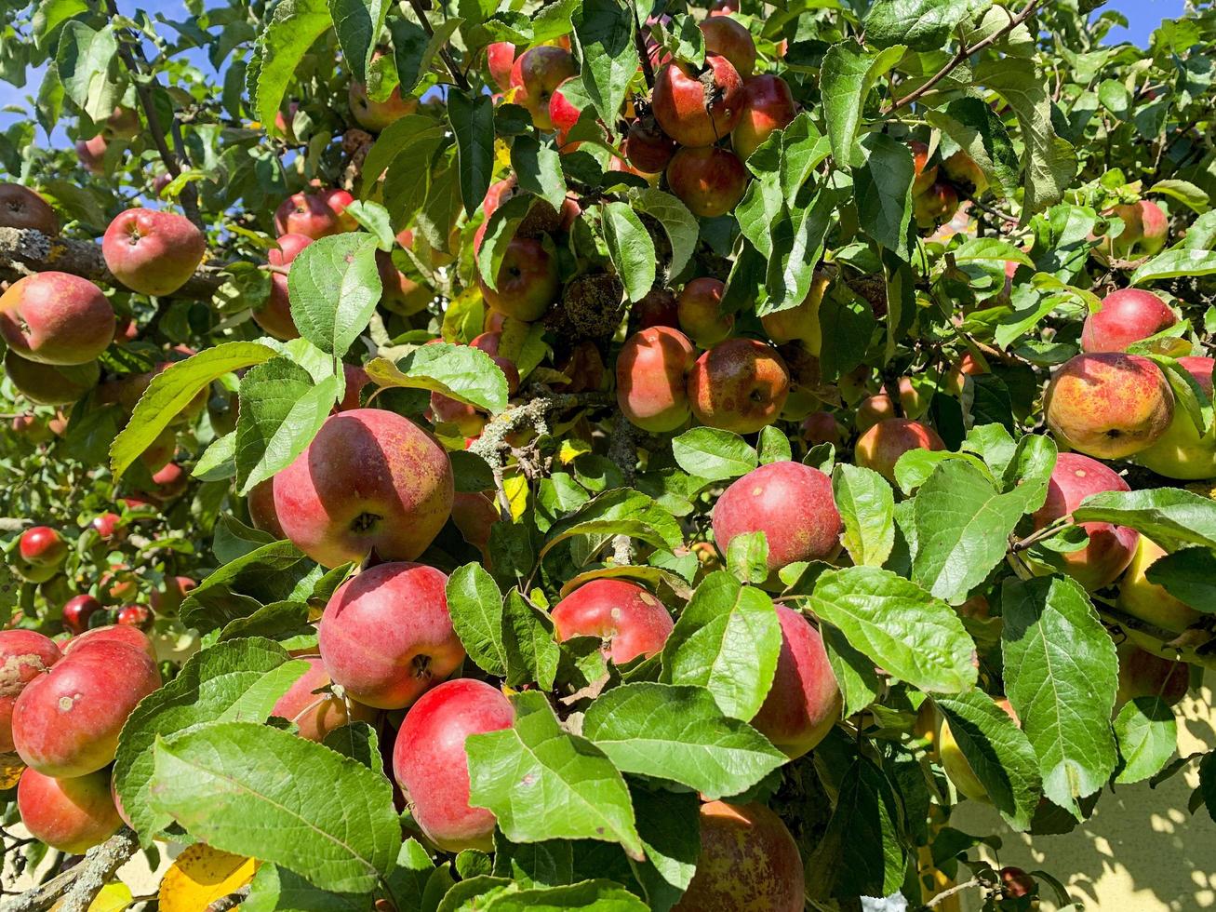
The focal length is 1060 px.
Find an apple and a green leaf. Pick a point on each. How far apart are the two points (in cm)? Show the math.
Apple: pixel (365, 489), depth ≈ 45.4 cm
Green leaf: pixel (278, 803), depth ≈ 36.5 cm
Offset in the image plane ≈ 10.6 cm
Depth offset = 45.4 - 36.5 = 8.9 cm
Straight-line distance = √(offset in the image plane² + depth offset²) = √(10.6² + 8.9²) = 13.8 cm
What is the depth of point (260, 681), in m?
0.452
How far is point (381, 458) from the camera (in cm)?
46.0
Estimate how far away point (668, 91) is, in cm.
62.2
